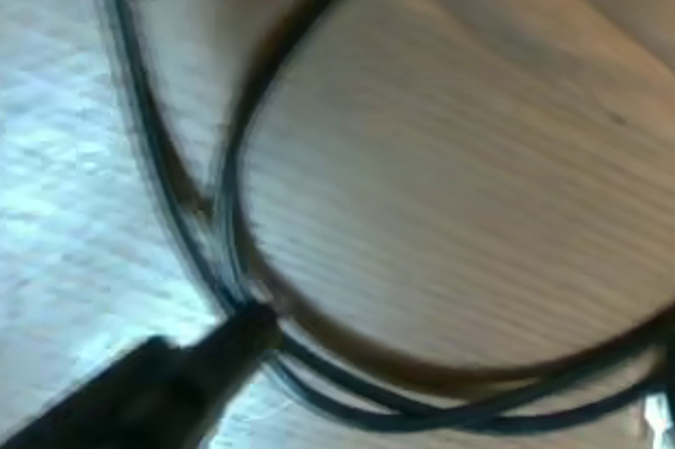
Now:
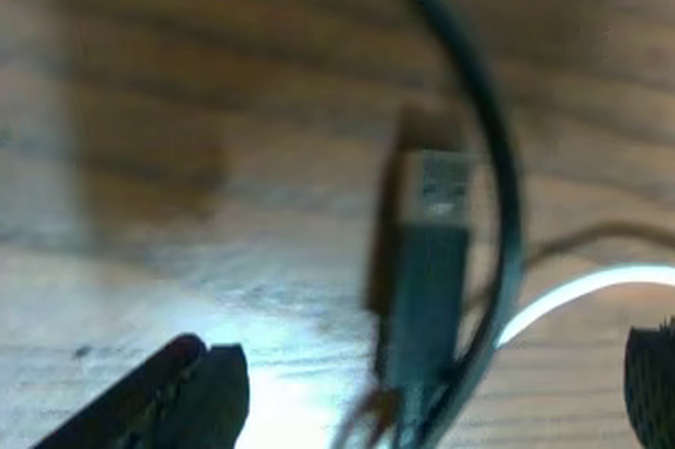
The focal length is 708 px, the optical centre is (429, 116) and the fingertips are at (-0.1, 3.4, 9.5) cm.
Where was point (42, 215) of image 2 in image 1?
[649, 19]
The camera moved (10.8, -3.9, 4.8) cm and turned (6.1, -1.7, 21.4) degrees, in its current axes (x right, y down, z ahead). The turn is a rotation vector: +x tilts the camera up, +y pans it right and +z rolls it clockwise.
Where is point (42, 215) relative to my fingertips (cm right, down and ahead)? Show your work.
Match in image 1: (649, 19)
Lens distortion: small
Without the rotation = (649, 19) rotated by (-6.1, 1.7, -21.4) degrees = (632, 16)
Parallax in x = 632 − 42 = 590 px
Pixels from centre = 632 − 429 = 203 px
Depth = (focal length × move right − pixels from centre × move ahead) ÷ parallax = (708 × 10.8 − 203 × 4.8) ÷ 590 = (7646.4 − 974.4) ÷ 590 = 6672 ÷ 590 = 11.3 cm
Right of the camera = (x − centre x) × depth ÷ focal length = (42 − 429) × 11.3 ÷ 708 = -6.2 cm
Down from the camera = (y − centre y) × depth ÷ focal length = (215 − 116) × 11.3 ÷ 708 = 1.6 cm
From the fingertips = (right, down, depth) − fingertips = (-6.2, 1.6, 11.3) − (-0.1, 3.4, 9.5) = (-6.1, -1.8, 1.8) cm
Between the fingers? no
